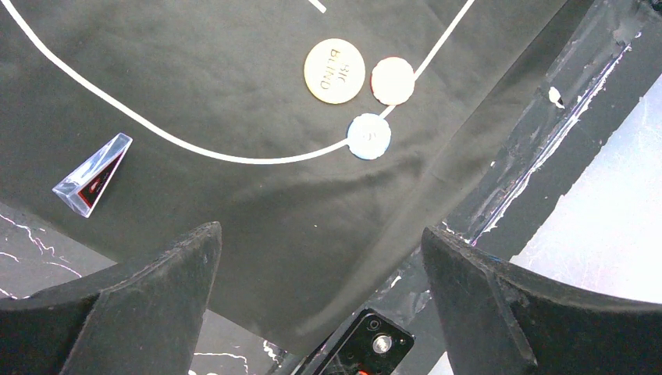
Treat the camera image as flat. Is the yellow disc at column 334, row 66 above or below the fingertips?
above

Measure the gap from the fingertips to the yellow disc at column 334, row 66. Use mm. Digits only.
173

